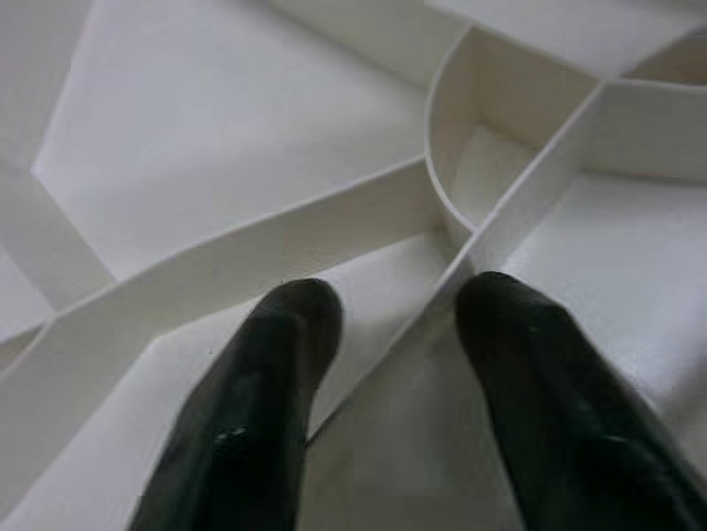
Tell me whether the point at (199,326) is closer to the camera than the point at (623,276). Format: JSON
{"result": false}
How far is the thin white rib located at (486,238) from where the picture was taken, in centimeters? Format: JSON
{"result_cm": 11.3}
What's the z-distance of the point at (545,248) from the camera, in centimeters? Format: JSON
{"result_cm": 10.9}
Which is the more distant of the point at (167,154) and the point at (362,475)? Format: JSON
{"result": "point at (167,154)"}
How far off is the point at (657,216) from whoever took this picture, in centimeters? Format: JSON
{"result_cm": 10.4}
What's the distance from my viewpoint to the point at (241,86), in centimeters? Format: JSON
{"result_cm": 16.5}
